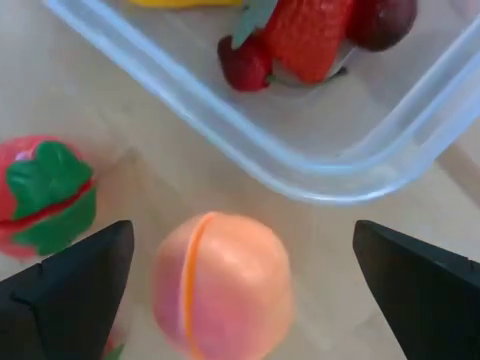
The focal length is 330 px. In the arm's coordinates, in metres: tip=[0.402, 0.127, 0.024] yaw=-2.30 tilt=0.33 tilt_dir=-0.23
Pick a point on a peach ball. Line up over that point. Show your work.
Peach ball: at (223, 285)
Spot straight below the gripper: (253, 233)
Gap right in the picture ≈ -0.009 m
Gap up in the picture ≈ -0.014 m
Picture right, in the arm's axes = (cos(yaw), sin(yaw)) = (cos(-2.30), sin(-2.30)) = (-0.666, -0.746)
Picture up, in the arm's axes = (-sin(yaw), cos(yaw)) = (0.746, -0.666)
Move = gap right × picture right + gap up × picture up = -0.009 × (-0.666, -0.746) + (-0.014) × (0.746, -0.666) = (-0.004, 0.016) m
Goal = tip + move = (0.402, 0.127) + (-0.004, 0.016) = (0.398, 0.143) m
Distance to move = √((-0.004)² + 0.016²) = 0.016 m
Lined up before the move (within 0.02 m)? 0.016 < 0.02, so yes
